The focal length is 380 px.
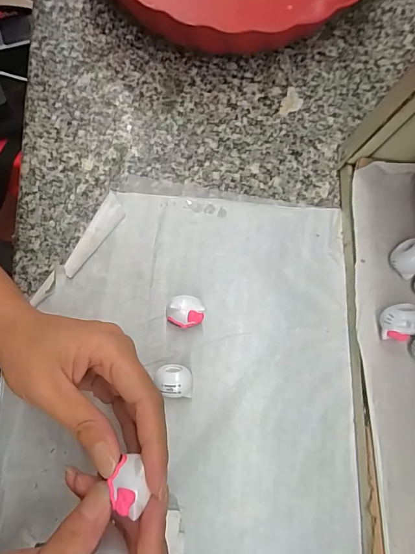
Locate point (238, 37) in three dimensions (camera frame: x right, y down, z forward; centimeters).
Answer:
(1.7, -16.7, 29.8)

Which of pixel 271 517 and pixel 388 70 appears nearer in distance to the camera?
pixel 271 517

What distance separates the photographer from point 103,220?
0.907 ft

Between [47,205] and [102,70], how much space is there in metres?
0.129

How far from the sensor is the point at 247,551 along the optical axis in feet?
0.781

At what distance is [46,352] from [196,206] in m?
0.167

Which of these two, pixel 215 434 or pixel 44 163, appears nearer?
pixel 215 434

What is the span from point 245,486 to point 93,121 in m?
0.295

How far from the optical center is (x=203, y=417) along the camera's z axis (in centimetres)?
25.5

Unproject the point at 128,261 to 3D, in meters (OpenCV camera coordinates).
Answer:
(-0.061, -0.011, 0.277)

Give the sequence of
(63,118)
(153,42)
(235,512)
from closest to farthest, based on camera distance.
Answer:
(235,512)
(63,118)
(153,42)

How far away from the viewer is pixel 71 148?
29.8 centimetres

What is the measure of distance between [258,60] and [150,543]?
35.7 cm

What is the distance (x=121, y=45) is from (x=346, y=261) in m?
0.255

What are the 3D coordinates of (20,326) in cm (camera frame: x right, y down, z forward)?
(-10.0, 2.7, 18.5)

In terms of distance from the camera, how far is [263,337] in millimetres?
280

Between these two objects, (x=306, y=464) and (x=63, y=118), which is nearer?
(x=306, y=464)

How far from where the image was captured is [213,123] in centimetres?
32.6

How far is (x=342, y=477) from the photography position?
265 mm

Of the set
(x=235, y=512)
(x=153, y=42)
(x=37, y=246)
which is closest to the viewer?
(x=235, y=512)

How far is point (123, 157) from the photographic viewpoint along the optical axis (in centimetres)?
30.3

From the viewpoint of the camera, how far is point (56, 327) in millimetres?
184

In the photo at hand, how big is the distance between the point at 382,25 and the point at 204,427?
36.6 cm
